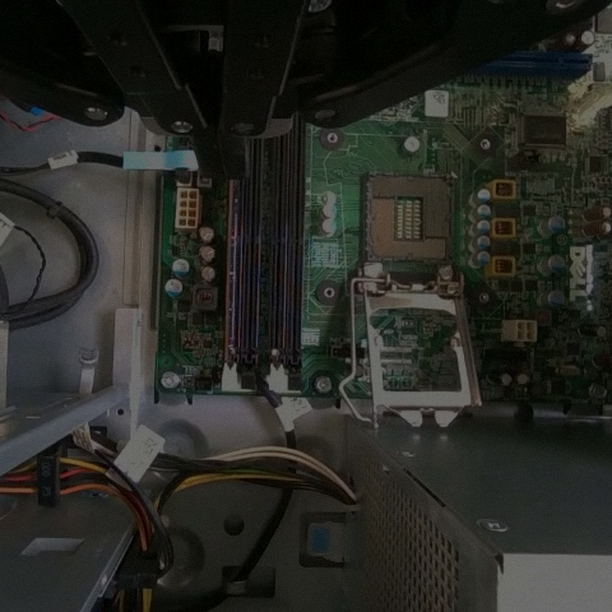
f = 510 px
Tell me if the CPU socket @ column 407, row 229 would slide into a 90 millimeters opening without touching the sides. Yep.
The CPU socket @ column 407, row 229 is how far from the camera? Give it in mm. 240 millimeters.
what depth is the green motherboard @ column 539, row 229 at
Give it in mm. 240 millimeters.
